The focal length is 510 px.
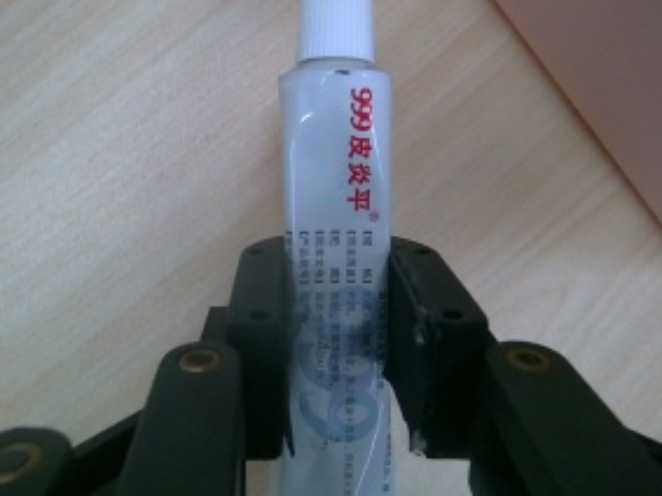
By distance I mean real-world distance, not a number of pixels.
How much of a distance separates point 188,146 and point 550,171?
10.5 centimetres

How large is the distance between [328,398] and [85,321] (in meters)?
0.066

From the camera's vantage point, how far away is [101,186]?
0.398 ft

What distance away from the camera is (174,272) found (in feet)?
0.416

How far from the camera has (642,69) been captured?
0.411ft

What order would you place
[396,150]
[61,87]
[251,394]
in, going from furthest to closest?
1. [396,150]
2. [61,87]
3. [251,394]

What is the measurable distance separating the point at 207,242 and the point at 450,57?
0.279 feet

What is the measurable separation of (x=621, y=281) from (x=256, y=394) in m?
0.132

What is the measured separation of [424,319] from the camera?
0.080m

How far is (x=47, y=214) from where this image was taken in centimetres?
11.8

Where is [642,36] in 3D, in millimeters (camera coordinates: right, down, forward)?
(69, -47, 119)

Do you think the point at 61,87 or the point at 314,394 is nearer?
the point at 314,394

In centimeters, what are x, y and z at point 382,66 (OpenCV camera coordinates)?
(1.4, -4.9, 14.0)

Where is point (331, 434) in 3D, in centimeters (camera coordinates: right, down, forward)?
(0.0, 3.5, 9.7)

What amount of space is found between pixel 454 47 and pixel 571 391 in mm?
108

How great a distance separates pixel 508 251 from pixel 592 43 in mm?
57

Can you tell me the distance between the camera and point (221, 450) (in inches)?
2.15

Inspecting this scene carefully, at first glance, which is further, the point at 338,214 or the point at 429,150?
the point at 429,150

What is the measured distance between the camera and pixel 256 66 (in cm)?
13.1

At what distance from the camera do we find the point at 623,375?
164 mm

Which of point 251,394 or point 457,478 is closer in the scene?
point 251,394

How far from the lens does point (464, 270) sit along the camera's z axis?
0.149m

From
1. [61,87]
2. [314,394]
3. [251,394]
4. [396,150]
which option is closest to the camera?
[251,394]
